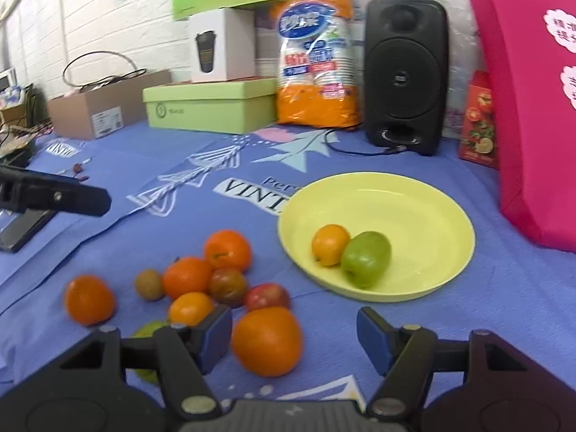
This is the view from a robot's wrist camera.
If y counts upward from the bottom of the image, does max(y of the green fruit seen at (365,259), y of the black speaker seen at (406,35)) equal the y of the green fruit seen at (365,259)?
No.
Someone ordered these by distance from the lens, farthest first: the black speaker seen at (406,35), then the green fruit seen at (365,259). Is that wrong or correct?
Correct.
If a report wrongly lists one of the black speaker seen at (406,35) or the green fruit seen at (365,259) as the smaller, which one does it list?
The black speaker.
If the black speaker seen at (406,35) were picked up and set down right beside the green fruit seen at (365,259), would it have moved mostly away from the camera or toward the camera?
Toward the camera.
